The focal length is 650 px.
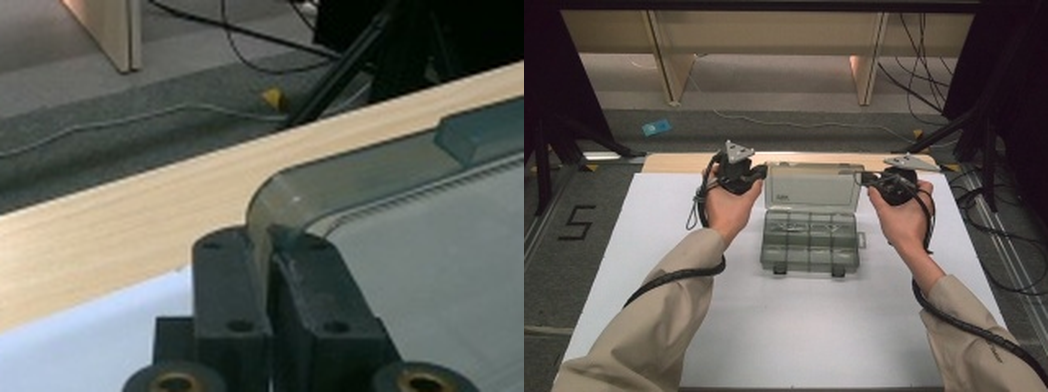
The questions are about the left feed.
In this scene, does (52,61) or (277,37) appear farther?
(277,37)

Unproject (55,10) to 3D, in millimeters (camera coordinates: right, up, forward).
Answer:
(-638, 570, 1989)

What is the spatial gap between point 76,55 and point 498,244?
1768 mm

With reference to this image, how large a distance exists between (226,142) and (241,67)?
0.353 m

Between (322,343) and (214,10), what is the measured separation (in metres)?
2.072

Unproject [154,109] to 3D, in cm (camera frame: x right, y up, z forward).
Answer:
(-27.1, 21.4, 161.8)

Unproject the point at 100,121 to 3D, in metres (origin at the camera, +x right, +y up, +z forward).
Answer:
(-0.393, 0.180, 1.560)

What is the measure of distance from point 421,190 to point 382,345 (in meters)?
0.051

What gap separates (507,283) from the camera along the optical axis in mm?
186

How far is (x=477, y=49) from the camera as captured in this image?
1.307 m

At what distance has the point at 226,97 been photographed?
1681 millimetres

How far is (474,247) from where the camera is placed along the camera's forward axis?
16.8 centimetres

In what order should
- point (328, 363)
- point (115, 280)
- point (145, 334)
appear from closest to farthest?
point (328, 363) → point (145, 334) → point (115, 280)

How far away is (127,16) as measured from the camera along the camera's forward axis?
1.642 m

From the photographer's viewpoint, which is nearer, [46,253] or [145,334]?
[145,334]

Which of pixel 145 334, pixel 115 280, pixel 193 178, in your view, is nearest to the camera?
pixel 145 334

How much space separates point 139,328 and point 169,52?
1.639 metres

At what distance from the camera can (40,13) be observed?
6.429 feet

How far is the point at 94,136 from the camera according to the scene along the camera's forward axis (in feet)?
4.954

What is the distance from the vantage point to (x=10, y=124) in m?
1.513

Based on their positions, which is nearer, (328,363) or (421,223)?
(328,363)

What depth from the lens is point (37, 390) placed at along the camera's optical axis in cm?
25.2

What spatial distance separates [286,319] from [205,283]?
0.49 inches
